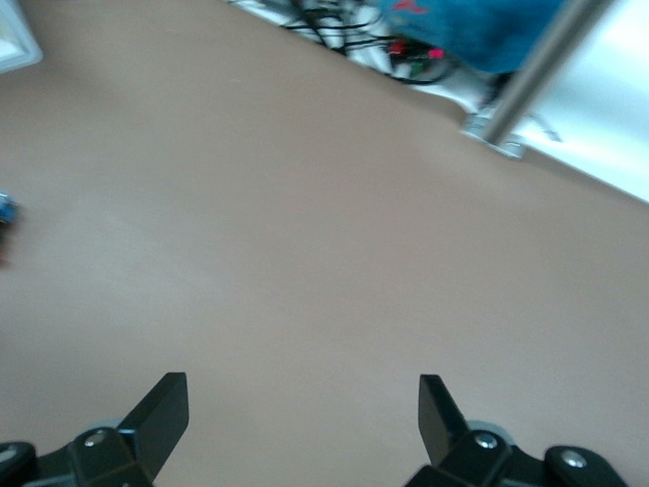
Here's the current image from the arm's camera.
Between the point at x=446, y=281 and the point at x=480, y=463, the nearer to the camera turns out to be the point at x=480, y=463.
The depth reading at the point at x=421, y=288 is 46.7 cm.
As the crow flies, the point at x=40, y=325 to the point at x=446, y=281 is 45.6 cm.
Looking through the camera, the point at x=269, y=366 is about 41.9 cm away.
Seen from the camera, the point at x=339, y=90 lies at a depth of 57.0 cm.
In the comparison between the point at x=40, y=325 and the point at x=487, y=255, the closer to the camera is the point at x=40, y=325.
